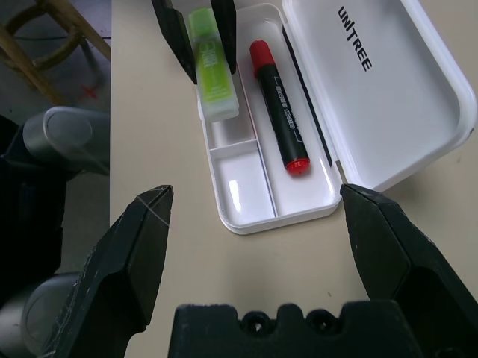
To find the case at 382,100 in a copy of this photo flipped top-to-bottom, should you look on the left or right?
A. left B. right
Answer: B
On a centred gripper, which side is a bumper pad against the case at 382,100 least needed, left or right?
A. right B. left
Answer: B
